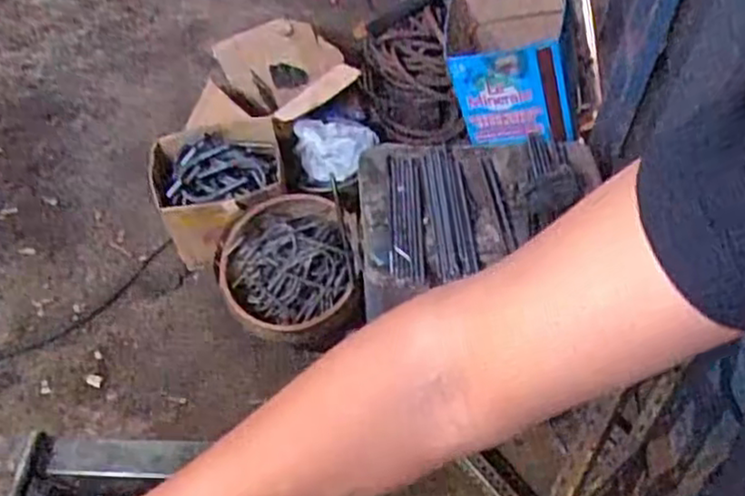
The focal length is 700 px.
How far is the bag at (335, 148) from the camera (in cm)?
177.5
